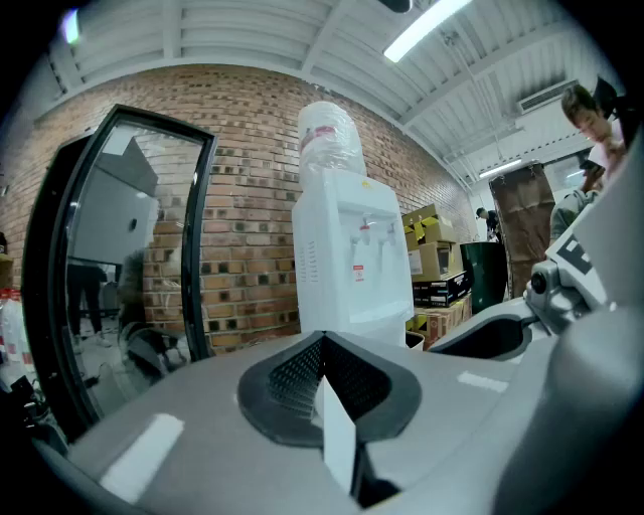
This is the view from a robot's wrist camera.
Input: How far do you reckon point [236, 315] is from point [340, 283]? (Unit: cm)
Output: Around 49.8cm.
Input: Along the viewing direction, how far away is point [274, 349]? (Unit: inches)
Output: Around 3.0in.
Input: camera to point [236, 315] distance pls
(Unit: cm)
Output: Around 56.2cm.
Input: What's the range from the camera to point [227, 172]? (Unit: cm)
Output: Around 61.7cm.
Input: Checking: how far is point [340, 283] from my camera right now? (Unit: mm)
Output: Around 319mm.
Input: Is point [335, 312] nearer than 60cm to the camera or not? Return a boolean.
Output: True
